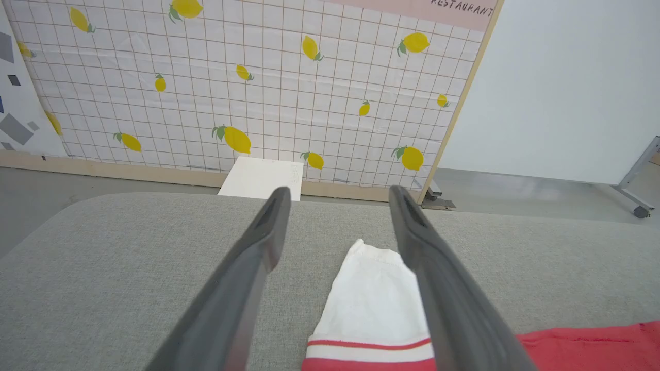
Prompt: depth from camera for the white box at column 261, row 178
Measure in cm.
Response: About 76.7cm

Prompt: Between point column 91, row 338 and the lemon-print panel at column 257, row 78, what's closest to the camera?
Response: Point column 91, row 338

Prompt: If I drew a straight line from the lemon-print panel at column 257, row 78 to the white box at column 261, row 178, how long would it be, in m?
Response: About 0.290m

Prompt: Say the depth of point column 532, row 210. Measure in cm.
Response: About 103.9cm

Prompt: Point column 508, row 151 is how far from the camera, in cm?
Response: About 109.0cm

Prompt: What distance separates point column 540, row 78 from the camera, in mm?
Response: About 921mm

